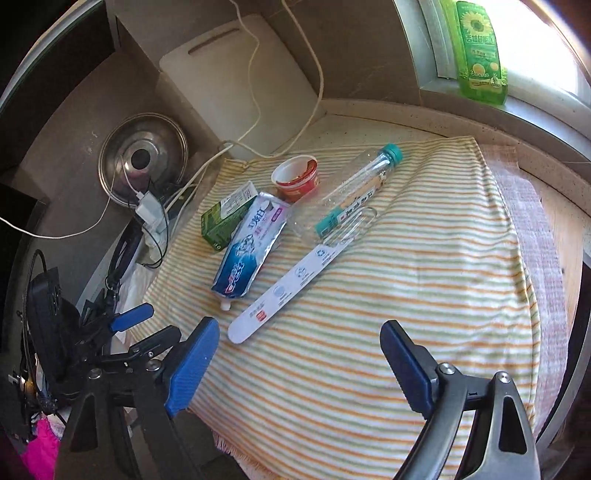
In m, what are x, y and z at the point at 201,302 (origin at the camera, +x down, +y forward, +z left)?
(0.068, 0.310, 0.142)

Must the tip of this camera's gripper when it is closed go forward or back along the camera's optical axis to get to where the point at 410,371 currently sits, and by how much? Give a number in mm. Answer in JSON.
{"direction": "back", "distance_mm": 56}

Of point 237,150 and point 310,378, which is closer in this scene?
point 310,378

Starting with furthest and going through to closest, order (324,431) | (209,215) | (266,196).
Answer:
1. (209,215)
2. (266,196)
3. (324,431)

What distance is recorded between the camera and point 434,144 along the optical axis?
0.287 m

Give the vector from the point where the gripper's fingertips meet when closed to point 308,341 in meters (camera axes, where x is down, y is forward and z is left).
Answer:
(0.045, 0.078, -0.009)

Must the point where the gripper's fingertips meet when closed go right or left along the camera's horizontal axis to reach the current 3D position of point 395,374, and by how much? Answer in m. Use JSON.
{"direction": "right", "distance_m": 0.044}

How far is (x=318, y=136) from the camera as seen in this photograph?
0.464 metres

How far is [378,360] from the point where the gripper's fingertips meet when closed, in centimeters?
9.3

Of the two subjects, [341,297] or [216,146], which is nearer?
[341,297]

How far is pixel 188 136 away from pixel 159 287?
495 mm

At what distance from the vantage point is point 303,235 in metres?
0.281

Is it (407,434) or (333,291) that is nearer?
(407,434)

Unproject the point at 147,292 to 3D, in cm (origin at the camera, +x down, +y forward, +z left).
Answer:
(7.4, 38.6, 30.5)

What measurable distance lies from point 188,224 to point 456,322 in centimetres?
48.1

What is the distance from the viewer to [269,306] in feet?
0.785

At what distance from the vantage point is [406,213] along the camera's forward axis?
0.241 metres

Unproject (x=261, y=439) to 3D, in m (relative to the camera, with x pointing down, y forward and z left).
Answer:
(0.176, 0.164, 0.035)

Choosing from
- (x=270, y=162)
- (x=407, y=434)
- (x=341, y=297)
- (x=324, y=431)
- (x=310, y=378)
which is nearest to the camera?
(x=407, y=434)

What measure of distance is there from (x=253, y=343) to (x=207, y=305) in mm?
108

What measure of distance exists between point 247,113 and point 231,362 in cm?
48.3

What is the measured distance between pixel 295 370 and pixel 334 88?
1.882 ft

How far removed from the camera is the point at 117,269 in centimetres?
46.3

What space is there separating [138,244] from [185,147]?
343 mm

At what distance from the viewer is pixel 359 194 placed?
10.28 inches

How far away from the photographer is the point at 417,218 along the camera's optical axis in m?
0.232

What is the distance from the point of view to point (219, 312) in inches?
11.27
